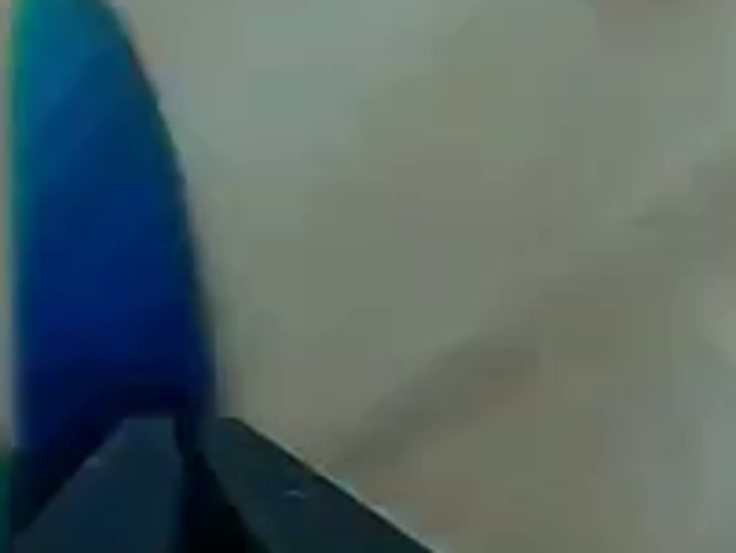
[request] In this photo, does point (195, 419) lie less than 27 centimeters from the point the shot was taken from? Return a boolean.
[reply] true
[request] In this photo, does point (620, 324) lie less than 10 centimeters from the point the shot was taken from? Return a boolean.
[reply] false
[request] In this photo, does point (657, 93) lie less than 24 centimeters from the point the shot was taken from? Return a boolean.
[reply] true
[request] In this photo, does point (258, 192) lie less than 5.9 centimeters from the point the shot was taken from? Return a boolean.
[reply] false
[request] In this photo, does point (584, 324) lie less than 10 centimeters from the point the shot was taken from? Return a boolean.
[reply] false
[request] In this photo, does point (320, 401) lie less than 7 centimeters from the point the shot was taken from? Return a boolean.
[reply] false
